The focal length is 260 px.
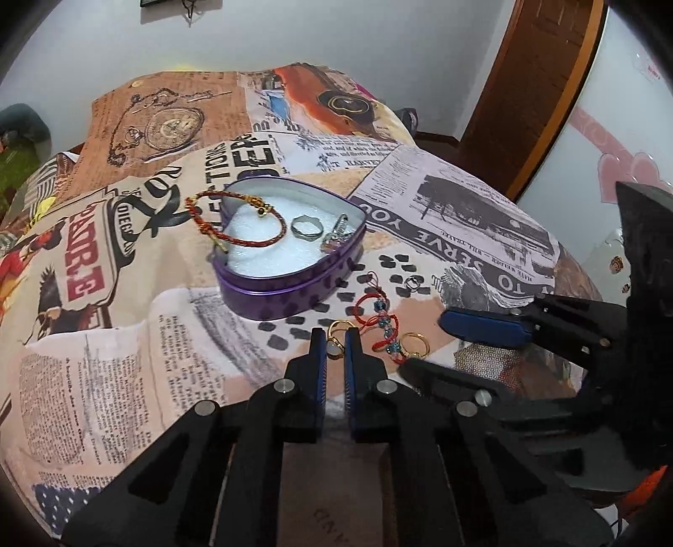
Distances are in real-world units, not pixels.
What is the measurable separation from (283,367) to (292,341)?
1.6 centimetres

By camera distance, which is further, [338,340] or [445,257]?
[445,257]

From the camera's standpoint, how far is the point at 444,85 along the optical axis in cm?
142.2

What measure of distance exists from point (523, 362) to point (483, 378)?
5.9 centimetres

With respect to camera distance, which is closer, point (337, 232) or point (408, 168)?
point (337, 232)

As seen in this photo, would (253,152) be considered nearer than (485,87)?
Yes

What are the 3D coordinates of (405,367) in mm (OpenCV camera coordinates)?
(33, 47, 118)

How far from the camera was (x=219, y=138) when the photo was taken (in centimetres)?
37.7

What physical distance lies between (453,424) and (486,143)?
7.099ft

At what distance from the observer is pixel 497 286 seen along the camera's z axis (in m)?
0.181

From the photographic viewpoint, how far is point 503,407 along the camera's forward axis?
70 mm

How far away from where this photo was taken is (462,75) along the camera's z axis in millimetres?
1364

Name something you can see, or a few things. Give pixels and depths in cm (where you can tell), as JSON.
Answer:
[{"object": "plain silver ring", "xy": [307, 227]}, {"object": "newspaper-print bedspread", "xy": [126, 345], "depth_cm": 11.7}, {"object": "pale stone", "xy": [337, 342], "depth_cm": 13.5}, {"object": "small silver ring", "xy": [412, 284]}, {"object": "purple heart-shaped tin", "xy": [290, 257], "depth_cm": 14.4}, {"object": "silver stone-set ring", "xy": [337, 236]}]

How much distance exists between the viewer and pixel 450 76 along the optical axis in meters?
1.361

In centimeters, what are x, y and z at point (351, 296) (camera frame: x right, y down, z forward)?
(0.9, 1.5, 16.2)

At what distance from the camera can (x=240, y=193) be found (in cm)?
16.9

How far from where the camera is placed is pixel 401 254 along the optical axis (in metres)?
0.190

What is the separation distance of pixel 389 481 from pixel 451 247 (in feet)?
0.592
